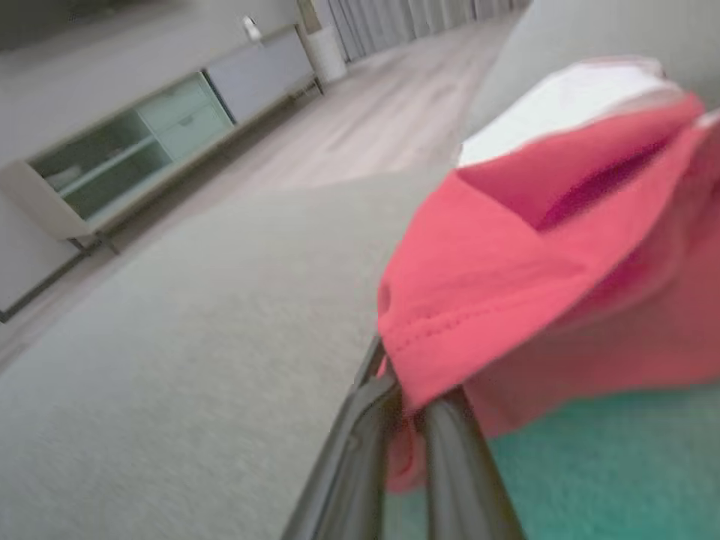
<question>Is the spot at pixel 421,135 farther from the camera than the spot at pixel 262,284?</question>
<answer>yes</answer>
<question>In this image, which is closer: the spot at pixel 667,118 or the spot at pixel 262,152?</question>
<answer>the spot at pixel 667,118</answer>
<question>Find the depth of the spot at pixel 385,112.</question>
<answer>about 6.5 ft</answer>
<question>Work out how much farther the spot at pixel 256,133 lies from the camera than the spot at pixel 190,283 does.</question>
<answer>about 8.0 ft</answer>
